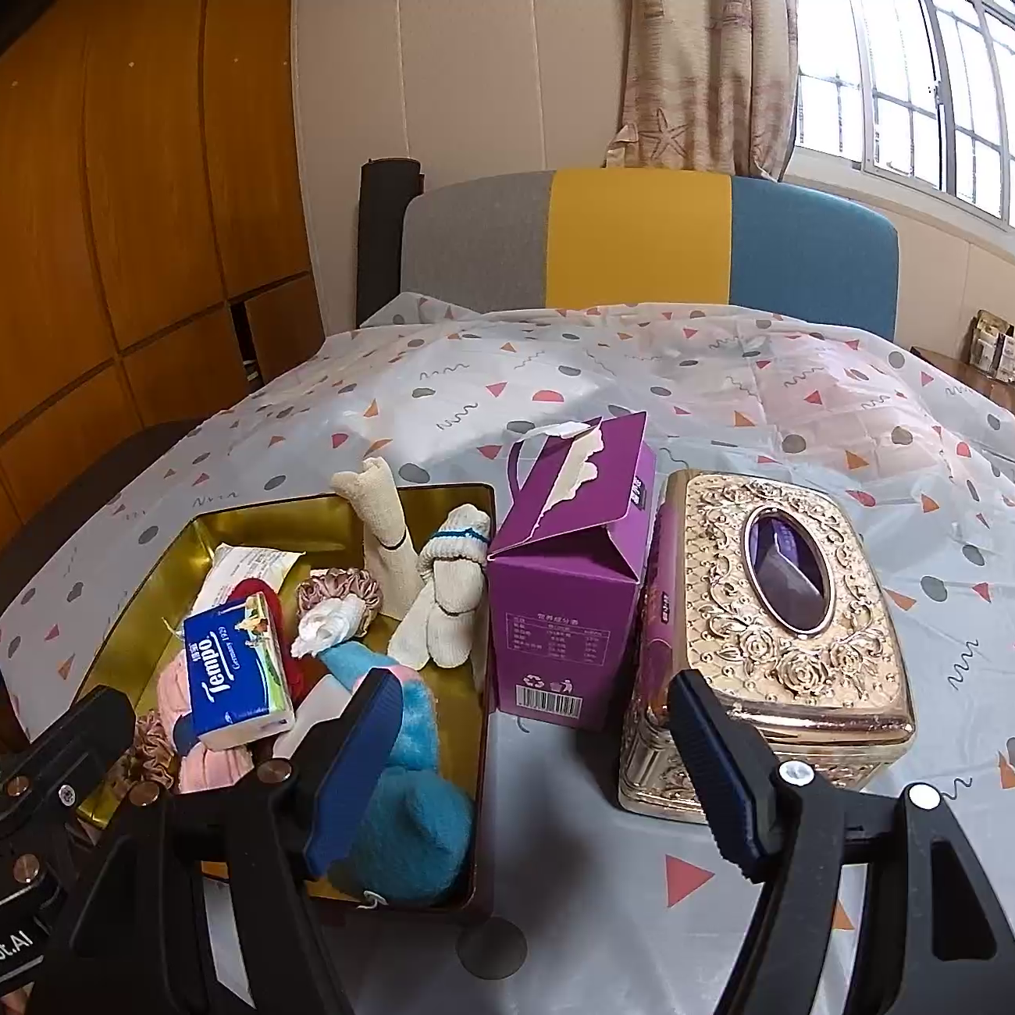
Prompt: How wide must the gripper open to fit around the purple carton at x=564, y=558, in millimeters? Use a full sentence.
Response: The purple carton at x=564, y=558 measures 59 mm across.

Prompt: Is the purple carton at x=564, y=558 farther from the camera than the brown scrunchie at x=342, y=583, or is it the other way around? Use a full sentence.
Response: Of the pair the purple carton at x=564, y=558 and the brown scrunchie at x=342, y=583, the one farther out is the brown scrunchie.

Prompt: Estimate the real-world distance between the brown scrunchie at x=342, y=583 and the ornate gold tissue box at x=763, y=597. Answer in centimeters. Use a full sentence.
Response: The direct distance between the brown scrunchie at x=342, y=583 and the ornate gold tissue box at x=763, y=597 works out to 22.8 cm.

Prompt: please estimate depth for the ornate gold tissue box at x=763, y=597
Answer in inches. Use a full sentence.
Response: The distance between the lens and the ornate gold tissue box at x=763, y=597 is 7.1 in.

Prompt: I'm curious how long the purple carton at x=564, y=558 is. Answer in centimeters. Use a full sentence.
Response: Taking its longest dimension, the purple carton at x=564, y=558 measures about 15.2 cm.

